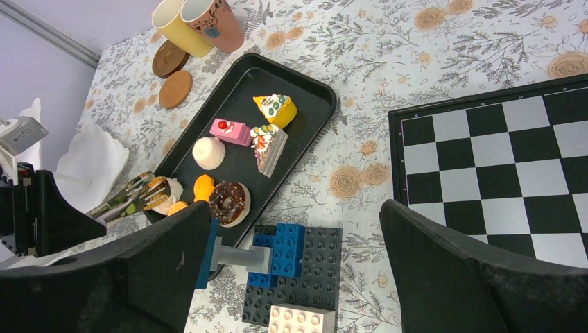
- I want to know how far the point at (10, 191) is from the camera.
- about 320 millimeters
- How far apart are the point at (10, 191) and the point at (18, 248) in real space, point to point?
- about 63 millimeters
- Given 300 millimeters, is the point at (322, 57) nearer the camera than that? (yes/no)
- no
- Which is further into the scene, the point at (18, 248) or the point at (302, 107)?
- the point at (302, 107)
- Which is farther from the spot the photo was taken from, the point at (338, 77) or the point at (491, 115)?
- the point at (338, 77)
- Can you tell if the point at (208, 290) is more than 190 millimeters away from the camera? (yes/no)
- yes
